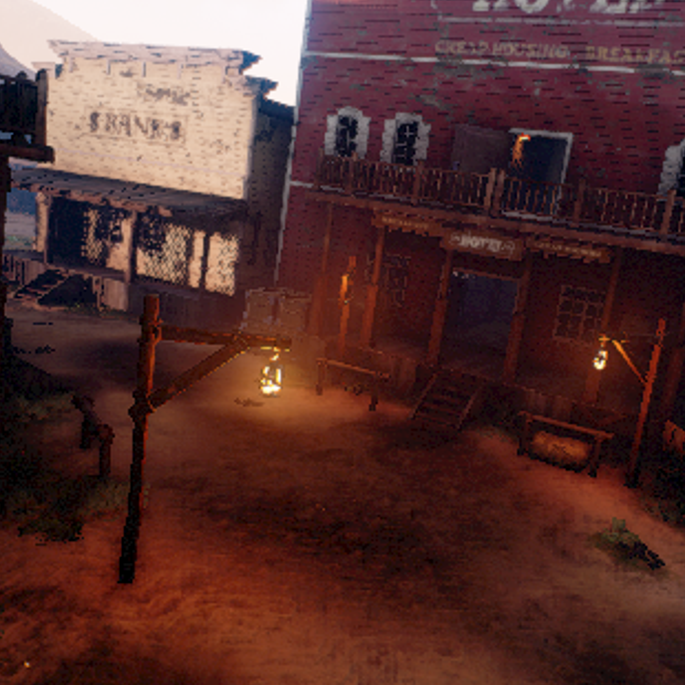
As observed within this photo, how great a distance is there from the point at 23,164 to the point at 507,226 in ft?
167

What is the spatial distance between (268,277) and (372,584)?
17633mm

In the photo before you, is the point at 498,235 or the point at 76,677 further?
the point at 498,235

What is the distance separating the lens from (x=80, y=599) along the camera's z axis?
322 inches

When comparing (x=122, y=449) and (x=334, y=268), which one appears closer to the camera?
(x=122, y=449)

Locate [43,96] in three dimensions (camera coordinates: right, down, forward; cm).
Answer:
(-453, -380, 1111)

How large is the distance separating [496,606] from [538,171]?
20483mm

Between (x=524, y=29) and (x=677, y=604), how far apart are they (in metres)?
15.1

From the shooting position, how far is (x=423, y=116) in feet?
66.3

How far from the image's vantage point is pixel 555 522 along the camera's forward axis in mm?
11632

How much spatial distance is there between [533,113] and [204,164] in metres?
11.4

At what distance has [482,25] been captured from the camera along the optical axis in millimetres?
19049

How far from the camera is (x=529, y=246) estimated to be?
1587 centimetres

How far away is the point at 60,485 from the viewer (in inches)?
429

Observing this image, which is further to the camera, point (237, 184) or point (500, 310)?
point (500, 310)

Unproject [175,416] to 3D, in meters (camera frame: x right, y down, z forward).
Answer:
(-3.27, 1.44, 14.55)

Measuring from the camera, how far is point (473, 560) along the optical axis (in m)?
10.1

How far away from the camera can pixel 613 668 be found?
7.89 metres

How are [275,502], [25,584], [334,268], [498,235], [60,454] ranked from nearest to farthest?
[25,584]
[275,502]
[60,454]
[498,235]
[334,268]

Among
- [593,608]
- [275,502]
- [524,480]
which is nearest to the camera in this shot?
[593,608]

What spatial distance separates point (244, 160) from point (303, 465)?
13653mm

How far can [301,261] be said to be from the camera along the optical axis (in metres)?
22.9

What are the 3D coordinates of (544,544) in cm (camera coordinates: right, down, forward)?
(316, 309, 1079)
